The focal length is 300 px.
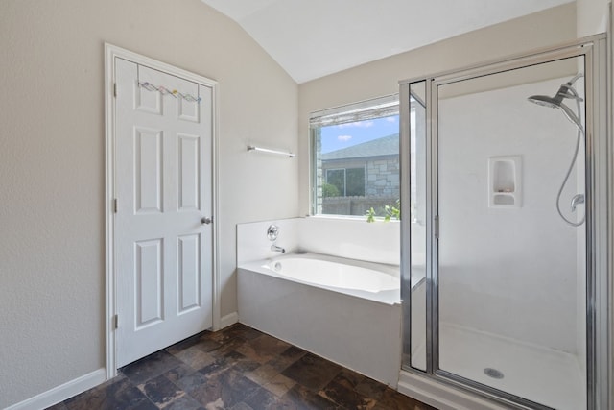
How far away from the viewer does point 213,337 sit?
7.97 ft

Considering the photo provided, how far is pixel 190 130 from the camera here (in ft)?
7.63

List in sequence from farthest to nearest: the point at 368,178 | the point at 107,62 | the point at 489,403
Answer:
the point at 368,178 → the point at 107,62 → the point at 489,403

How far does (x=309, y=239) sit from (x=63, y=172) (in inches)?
88.5

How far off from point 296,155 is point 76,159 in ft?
6.88

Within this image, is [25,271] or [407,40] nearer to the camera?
[25,271]

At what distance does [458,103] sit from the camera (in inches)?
94.9

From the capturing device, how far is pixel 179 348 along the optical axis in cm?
225

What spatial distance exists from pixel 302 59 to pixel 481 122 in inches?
69.1

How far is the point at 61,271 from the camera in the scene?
1710 millimetres

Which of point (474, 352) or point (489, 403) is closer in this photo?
point (489, 403)

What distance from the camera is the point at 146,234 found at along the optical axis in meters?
2.08

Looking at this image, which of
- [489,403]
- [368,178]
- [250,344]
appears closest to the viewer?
[489,403]

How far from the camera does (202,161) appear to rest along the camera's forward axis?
2418 millimetres

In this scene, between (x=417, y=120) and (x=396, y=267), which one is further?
(x=396, y=267)

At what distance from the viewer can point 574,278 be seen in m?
1.96

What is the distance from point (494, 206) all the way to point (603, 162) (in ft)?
3.52

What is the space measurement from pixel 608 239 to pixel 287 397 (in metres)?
1.78

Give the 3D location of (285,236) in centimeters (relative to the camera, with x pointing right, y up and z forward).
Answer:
(-23, -34, 323)

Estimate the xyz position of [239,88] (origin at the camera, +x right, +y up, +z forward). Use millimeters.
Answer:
(-618, 1060, 2711)

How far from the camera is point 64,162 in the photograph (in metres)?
1.70

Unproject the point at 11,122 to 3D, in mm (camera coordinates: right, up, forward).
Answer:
(-1515, 424, 1524)

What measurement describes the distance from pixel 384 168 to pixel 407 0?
135 centimetres
